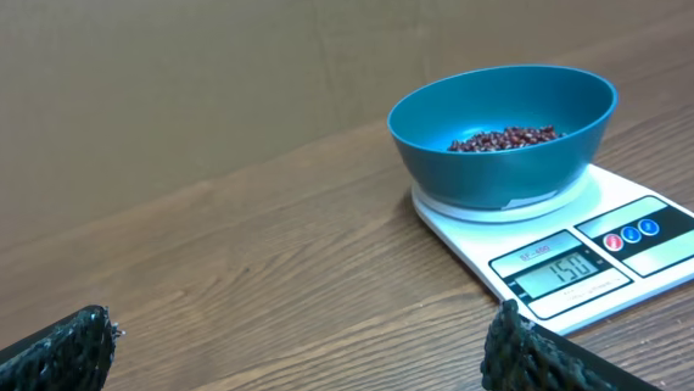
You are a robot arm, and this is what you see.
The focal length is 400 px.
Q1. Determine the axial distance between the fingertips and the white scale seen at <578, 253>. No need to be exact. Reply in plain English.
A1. Along the gripper's pointing direction, the white scale seen at <578, 253> lies ahead of the fingertips by 16 centimeters.

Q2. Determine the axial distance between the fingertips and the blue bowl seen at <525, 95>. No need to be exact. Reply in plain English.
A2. Along the gripper's pointing direction, the blue bowl seen at <525, 95> lies ahead of the fingertips by 30 centimeters.

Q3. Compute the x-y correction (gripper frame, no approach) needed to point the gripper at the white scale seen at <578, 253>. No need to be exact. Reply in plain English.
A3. The in-plane displacement from the gripper axis to the white scale seen at <578, 253> amounts to 19 centimeters right and 9 centimeters down.

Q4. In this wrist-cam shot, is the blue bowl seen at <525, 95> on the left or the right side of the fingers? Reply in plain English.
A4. To reach the blue bowl seen at <525, 95>, the hand has to go right.

